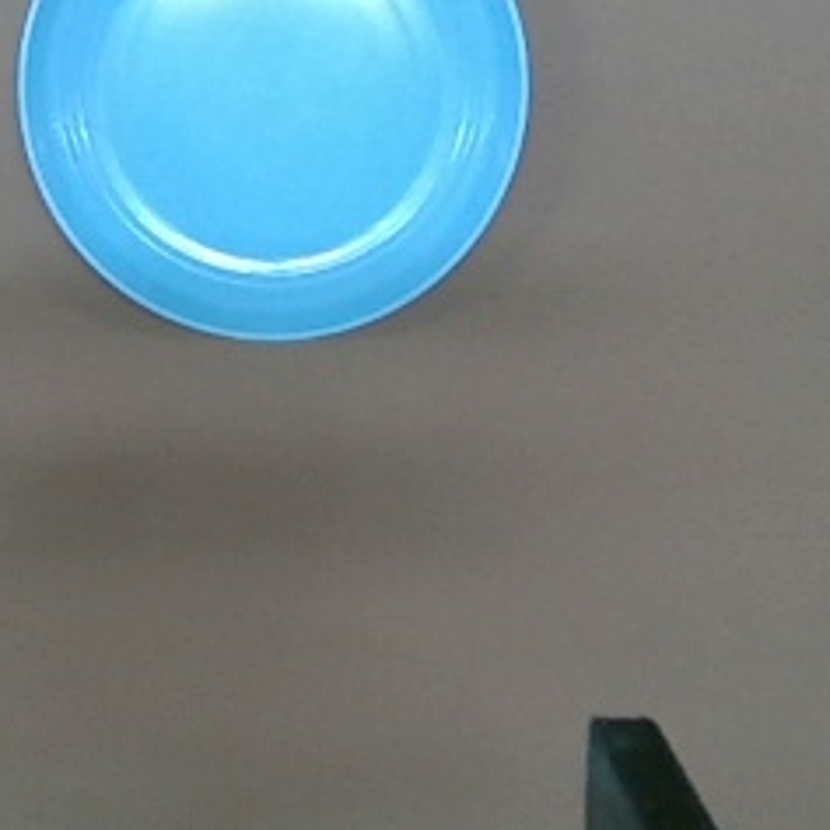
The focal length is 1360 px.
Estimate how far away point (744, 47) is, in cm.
55.5
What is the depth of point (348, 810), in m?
0.606
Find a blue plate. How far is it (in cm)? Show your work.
Position in the image: (271, 64)
Edges: (19, 85), (527, 85)
Apparent size = 527 - 19 = 508 px
Actual size ≈ 19.9 cm
Depth = focal length · actual size / apparent size = 1360 · 19.9 / 508 = 53.3 cm
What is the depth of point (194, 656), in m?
0.591
